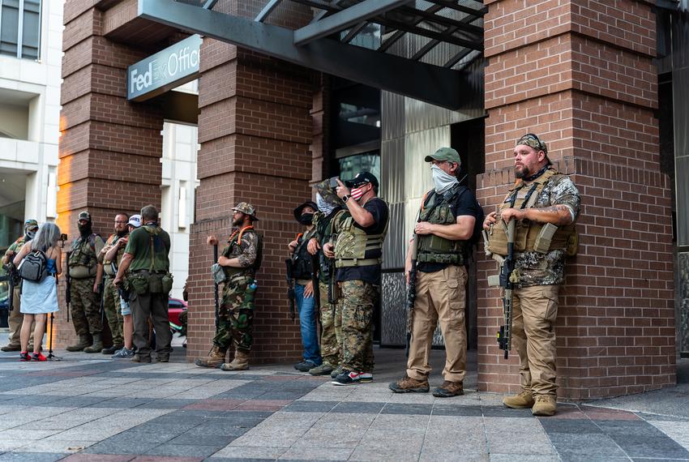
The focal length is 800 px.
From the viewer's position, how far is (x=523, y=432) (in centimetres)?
510

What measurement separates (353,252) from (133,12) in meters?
7.89

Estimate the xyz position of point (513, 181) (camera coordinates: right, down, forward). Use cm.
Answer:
(149, -44, 701)

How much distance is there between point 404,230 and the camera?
13680mm

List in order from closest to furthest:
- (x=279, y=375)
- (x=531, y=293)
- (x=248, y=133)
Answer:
1. (x=531, y=293)
2. (x=279, y=375)
3. (x=248, y=133)

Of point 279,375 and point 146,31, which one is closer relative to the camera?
point 279,375

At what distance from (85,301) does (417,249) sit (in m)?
7.92

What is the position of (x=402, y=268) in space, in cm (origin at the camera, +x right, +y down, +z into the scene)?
(99, 64, 1360)

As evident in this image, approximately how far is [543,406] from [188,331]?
6283 mm

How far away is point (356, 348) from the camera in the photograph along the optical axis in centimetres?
790

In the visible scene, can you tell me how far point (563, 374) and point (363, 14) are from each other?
487 cm

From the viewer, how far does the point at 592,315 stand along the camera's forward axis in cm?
659

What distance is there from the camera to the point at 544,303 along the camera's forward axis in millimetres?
6031

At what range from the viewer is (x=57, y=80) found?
110 ft

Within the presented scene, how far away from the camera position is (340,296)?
841 cm

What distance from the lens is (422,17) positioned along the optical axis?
11.2m

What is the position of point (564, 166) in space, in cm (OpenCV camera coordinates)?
(183, -54, 664)

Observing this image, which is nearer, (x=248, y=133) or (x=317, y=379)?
(x=317, y=379)

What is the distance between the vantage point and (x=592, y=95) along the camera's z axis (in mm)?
6934

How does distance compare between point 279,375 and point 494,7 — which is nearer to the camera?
point 494,7

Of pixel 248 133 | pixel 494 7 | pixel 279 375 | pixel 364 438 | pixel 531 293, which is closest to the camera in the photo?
pixel 364 438

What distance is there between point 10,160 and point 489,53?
2876cm

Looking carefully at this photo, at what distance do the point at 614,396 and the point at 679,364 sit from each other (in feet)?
11.5
